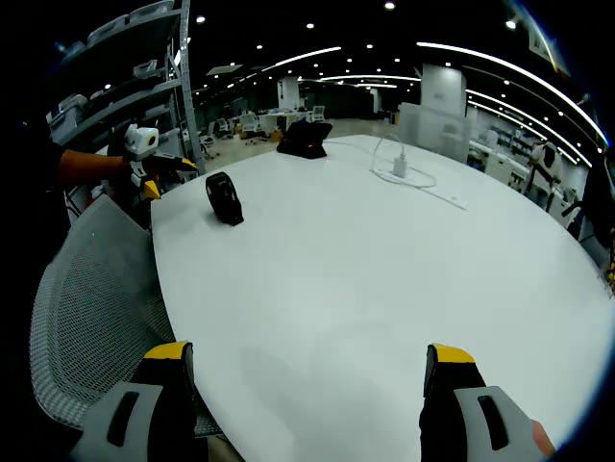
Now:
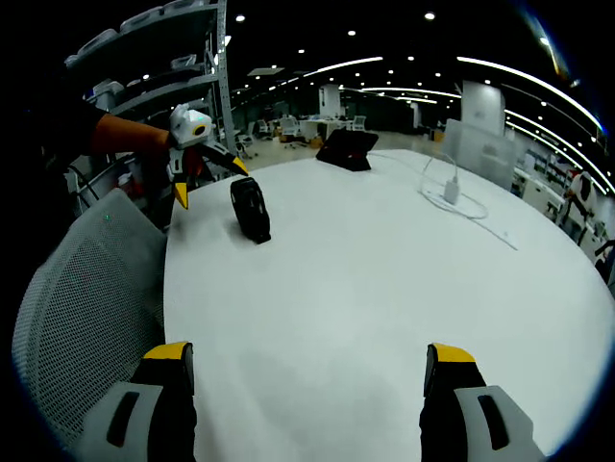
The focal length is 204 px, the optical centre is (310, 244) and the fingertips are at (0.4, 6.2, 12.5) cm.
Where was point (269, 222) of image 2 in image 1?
[241, 207]
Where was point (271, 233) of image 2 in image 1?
[244, 216]
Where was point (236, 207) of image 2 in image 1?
[212, 198]
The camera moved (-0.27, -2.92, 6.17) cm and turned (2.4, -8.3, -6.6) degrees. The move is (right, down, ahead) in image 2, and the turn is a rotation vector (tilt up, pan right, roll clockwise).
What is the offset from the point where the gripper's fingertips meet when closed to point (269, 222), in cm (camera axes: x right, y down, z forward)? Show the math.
Match in image 1: (241, 207)
Lens distortion: too large to triangulate
Depth by eye ≈ 31.5 cm
Right of the camera = (x - centre x) · depth / focal length = (269 - 310) · 31.5 / 204 = -6.3 cm
Down from the camera = (y - centre y) · depth / focal length = (222 - 244) · 31.5 / 204 = -3.4 cm
From the fingertips = (right, down, depth) - fingertips = (-6.3, -3.4, 31.5) - (0.4, 6.2, 12.5) = (-6.7, -9.6, 19.0) cm
Between the fingers? no
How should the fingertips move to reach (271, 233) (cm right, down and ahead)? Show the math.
Match in image 1: (244, 216)
Lens distortion: too large to triangulate
Depth by eye ≈ 31.8 cm
Right of the camera = (x - centre x) · depth / focal length = (271 - 310) · 31.8 / 204 = -6.1 cm
Down from the camera = (y - centre y) · depth / focal length = (233 - 244) · 31.8 / 204 = -1.7 cm
From the fingertips = (right, down, depth) - fingertips = (-6.1, -1.7, 31.8) - (0.4, 6.2, 12.5) = (-6.5, -7.9, 19.3) cm
Between the fingers? no
